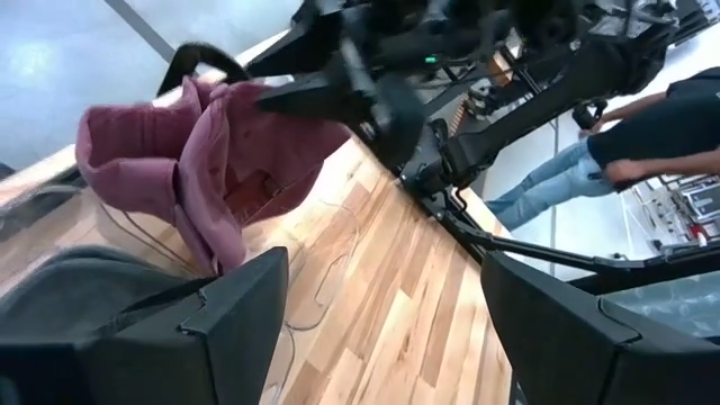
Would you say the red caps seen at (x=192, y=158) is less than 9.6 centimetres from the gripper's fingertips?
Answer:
No
